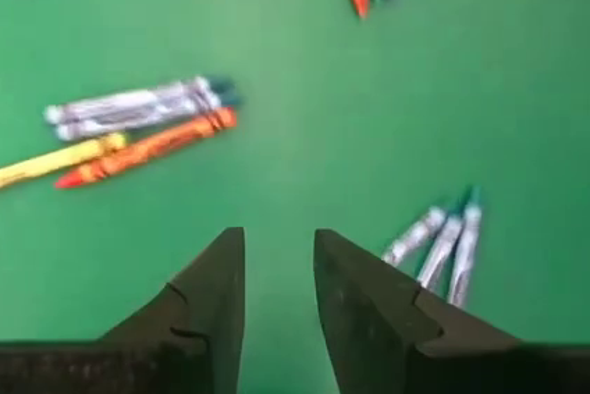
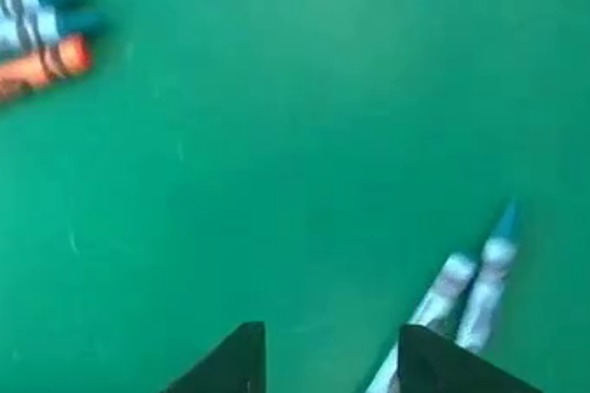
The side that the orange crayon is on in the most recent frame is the left.
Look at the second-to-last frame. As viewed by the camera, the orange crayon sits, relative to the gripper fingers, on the left.
